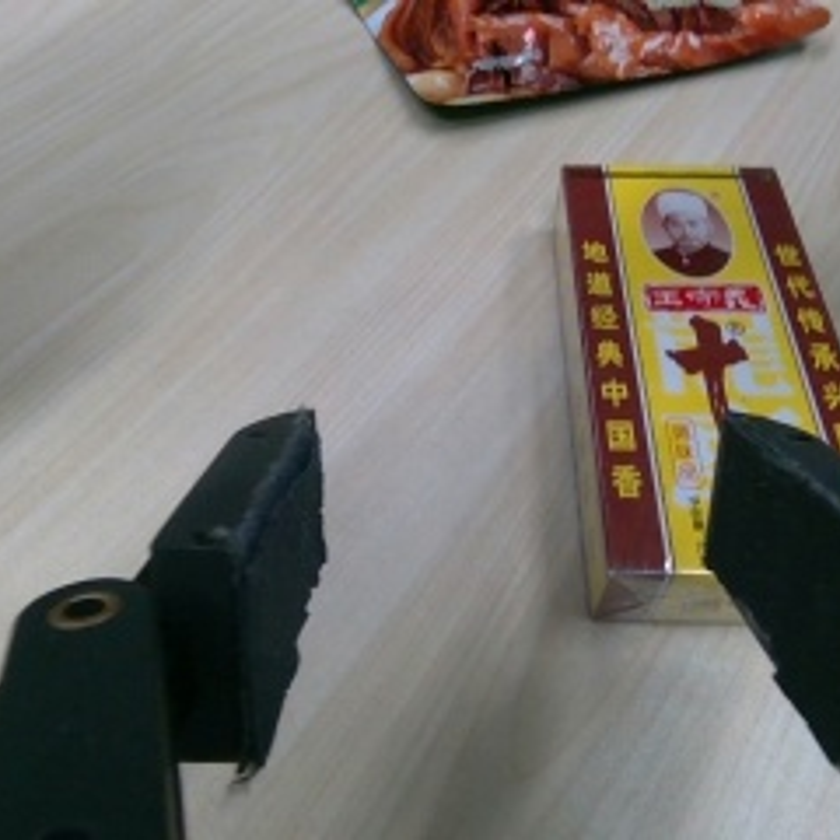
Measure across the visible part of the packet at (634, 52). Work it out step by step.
Real size ≈ 14.2 cm
Opposite edges: (386, 52), (768, 52)
Size in the image = 768 − 386 = 382 px
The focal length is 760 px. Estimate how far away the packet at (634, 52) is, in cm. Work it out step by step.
Depth = focal length × real size / size in the image = 760 × 14.2 / 382 = 28.3 cm
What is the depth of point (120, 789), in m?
0.048
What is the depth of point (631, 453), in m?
0.152
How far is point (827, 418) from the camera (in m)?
0.156
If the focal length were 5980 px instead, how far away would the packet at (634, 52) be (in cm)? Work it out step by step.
Depth = focal length × real size / size in the image = 5980 × 14.2 / 382 = 222.3 cm
